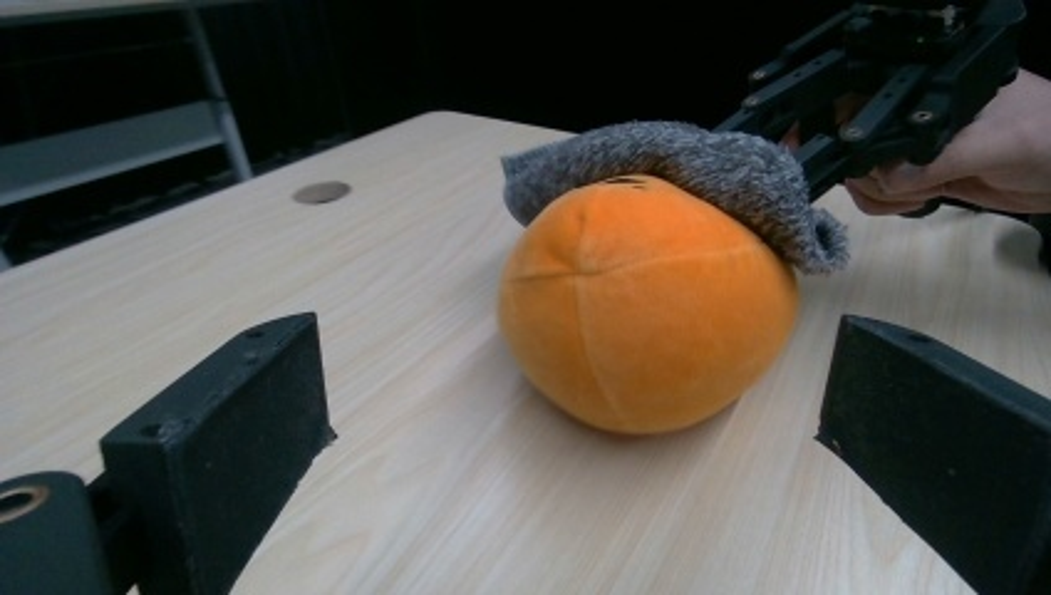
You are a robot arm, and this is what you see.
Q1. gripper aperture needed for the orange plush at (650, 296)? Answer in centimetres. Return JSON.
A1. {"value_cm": 10.7}

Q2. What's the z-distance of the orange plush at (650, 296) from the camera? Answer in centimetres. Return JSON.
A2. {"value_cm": 18.7}

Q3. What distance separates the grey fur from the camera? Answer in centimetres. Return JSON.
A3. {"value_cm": 20.9}

